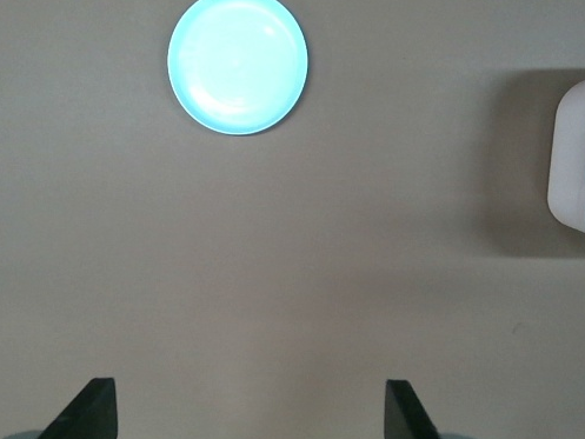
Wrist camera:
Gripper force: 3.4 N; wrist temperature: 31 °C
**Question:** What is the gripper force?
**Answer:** The gripper force is 3.4 N.

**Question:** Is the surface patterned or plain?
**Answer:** Mostly plain

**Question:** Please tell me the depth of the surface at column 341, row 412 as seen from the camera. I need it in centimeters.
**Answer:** About 70 cm from the camera.

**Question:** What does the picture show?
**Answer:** A light blue round plate and part of a white object lie on a plain greyish surface, with two dark gripper fingers at the bottom edge.

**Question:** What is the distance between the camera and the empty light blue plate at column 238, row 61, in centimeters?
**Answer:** Maybe 61 cm.

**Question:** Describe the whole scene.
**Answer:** A plain grey-brown surface fills the view, with an empty light blue plate near the top. A white object with rounded corners is cut off at the right edge and casts a soft shadow. Two dark gripper fingers poke in from the bottom.

